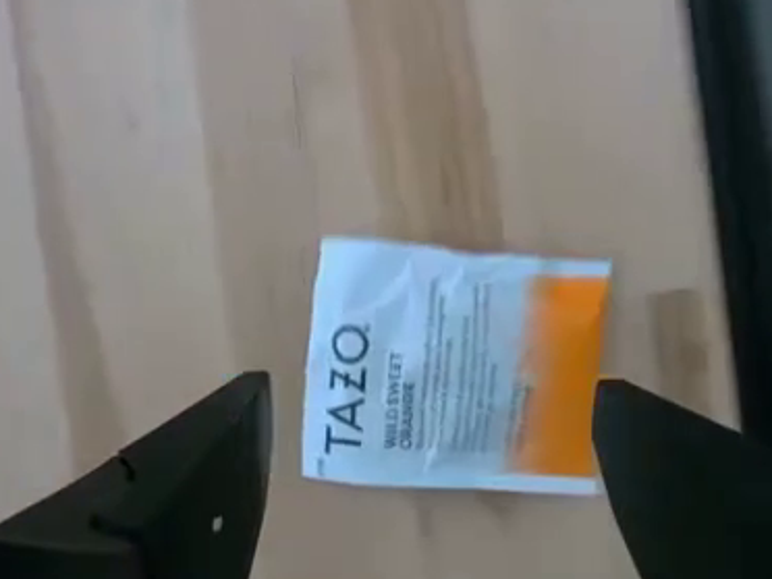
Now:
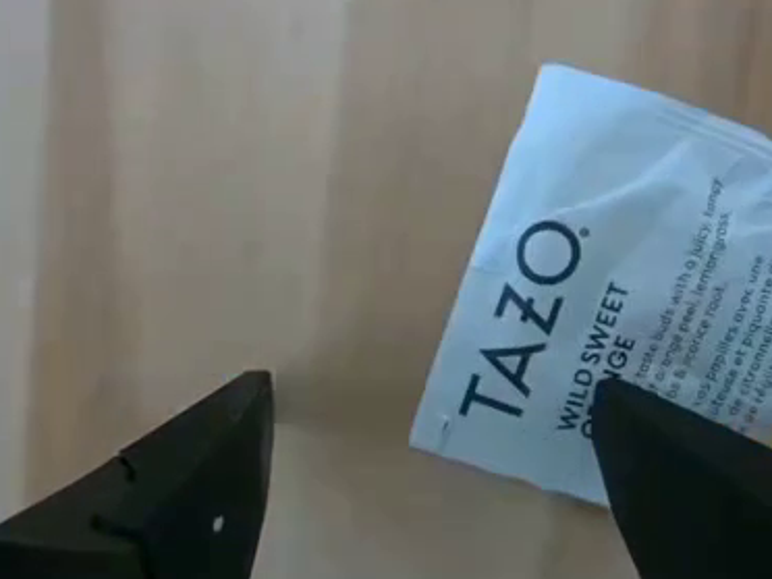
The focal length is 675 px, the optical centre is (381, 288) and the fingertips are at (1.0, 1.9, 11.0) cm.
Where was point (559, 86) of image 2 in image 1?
[333, 249]
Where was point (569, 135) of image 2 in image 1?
[346, 274]
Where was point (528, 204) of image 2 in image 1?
[332, 319]
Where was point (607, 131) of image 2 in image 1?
[366, 267]
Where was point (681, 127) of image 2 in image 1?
[405, 256]
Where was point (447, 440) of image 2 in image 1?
[322, 470]
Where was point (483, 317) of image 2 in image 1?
[323, 391]
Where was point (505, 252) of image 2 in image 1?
[326, 350]
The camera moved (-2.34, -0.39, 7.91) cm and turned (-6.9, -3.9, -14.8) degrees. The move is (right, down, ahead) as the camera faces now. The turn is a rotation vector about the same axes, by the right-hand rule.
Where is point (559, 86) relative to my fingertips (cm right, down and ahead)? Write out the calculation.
Match in image 1: (333, 249)
Lens distortion: small
Without the rotation = (333, 249) rotated by (6.9, 3.9, 14.8) degrees = (400, 162)
Parallax in x = 400 - 559 = -159 px
Pixels from centre = 400 - 381 = 19 px
Depth = (focal length · move right - pixels from centre · move ahead) / parallax = (675 · (-2.34) - 19 · 7.91) / (-159) = (-1579.5 - 150.29) / (-159) = -1729.79 / (-159) = 10.9 cm
Right of the camera = (x - centre x) · depth / focal length = (559 - 381) · 10.9 / 675 = 2.9 cm
Down from the camera = (y - centre y) · depth / focal length = (86 - 288) · 10.9 / 675 = -3.3 cm
From the fingertips = (right, down, depth) - fingertips = (2.9, -3.3, 10.9) - (1.0, 1.9, 11.0) = (1.9, -5.2, -0.1) cm
Between the fingers? no
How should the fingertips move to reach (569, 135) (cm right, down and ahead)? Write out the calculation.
Match in image 1: (346, 274)
Lens distortion: small
Without the rotation = (346, 274) rotated by (6.9, 3.9, 14.8) degrees = (407, 190)
Parallax in x = 407 - 569 = -162 px
Pixels from centre = 407 - 381 = 26 px
Depth = (focal length · move right - pixels from centre · move ahead) / parallax = (675 · (-2.34) - 26 · 7.91) / (-162) = (-1579.5 - 205.66) / (-162) = -1785.16 / (-162) = 11.0 cm
Right of the camera = (x - centre x) · depth / focal length = (569 - 381) · 11.0 / 675 = 3.1 cm
Down from the camera = (y - centre y) · depth / focal length = (135 - 288) · 11.0 / 675 = -2.5 cm
From the fingertips = (right, down, depth) - fingertips = (3.1, -2.5, 11.0) - (1.0, 1.9, 11.0) = (2.1, -4.4, 0.0) cm
Between the fingers? no
